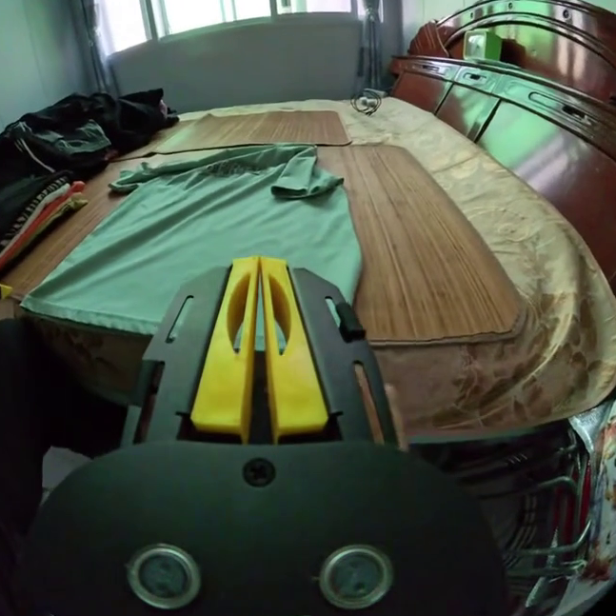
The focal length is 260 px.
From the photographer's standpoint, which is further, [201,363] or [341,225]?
[341,225]

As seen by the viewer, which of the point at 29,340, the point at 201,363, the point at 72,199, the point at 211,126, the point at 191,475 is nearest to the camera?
the point at 191,475

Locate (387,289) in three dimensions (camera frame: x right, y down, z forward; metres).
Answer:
(0.106, -0.022, 0.351)

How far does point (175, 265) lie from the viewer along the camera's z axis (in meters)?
0.375

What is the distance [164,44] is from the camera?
4.162 feet

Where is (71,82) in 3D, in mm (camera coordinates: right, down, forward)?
(-2023, -1947, 1124)

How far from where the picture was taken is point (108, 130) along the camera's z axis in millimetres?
717

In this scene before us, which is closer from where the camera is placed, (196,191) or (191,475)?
(191,475)

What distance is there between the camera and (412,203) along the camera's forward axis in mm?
506

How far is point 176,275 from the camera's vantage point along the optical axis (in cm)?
35.8

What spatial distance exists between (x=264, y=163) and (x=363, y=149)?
0.339 meters

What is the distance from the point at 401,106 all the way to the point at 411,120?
0.298 meters

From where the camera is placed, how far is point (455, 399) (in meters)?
0.310

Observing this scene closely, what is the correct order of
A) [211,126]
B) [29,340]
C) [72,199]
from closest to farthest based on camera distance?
[29,340], [72,199], [211,126]

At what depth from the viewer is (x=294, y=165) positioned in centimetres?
59.7

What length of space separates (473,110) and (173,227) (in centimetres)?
94.3

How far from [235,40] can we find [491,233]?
2.306 meters

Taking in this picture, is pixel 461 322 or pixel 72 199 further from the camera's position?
pixel 72 199

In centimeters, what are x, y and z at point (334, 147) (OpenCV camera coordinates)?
(10.0, -50.3, 74.6)

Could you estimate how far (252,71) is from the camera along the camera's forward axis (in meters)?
1.534

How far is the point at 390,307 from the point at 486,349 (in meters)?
0.134

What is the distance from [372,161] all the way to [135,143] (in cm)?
98.2

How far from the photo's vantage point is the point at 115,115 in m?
0.735
